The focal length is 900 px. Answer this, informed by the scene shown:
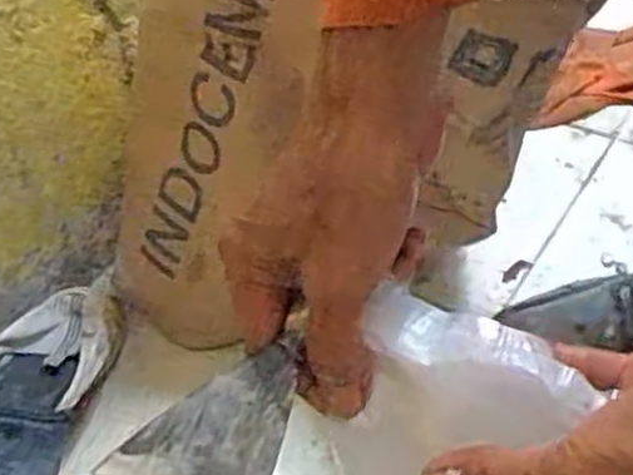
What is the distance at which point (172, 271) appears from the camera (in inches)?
30.07

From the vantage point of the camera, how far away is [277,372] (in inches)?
15.52

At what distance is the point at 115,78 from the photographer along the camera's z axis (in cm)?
79.4

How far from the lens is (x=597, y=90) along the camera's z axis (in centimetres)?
100.9

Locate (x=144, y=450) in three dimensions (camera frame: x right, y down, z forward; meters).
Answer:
(-0.070, 0.088, 0.374)

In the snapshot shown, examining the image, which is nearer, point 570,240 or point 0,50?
point 0,50

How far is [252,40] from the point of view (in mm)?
646

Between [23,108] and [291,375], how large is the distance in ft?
1.39

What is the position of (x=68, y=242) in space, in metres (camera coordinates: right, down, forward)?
(-0.218, 0.005, 0.811)

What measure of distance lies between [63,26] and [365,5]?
1.500 feet

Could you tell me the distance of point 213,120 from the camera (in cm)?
69.3

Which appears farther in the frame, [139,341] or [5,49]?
[139,341]

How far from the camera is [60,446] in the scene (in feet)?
2.30

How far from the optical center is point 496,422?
398mm

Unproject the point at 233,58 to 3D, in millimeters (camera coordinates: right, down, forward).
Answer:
(-59, -128, 653)

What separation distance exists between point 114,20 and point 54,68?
7.0 cm

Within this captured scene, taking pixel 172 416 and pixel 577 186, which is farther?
pixel 577 186

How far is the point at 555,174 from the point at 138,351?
0.46 m

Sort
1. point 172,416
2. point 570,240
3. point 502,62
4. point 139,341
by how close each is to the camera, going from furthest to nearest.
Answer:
point 570,240, point 139,341, point 502,62, point 172,416

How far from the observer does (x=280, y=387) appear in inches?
15.50

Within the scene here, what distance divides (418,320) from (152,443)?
0.12 m

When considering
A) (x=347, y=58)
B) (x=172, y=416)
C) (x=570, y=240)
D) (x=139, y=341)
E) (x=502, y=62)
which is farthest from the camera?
(x=570, y=240)

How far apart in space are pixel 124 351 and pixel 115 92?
225 millimetres
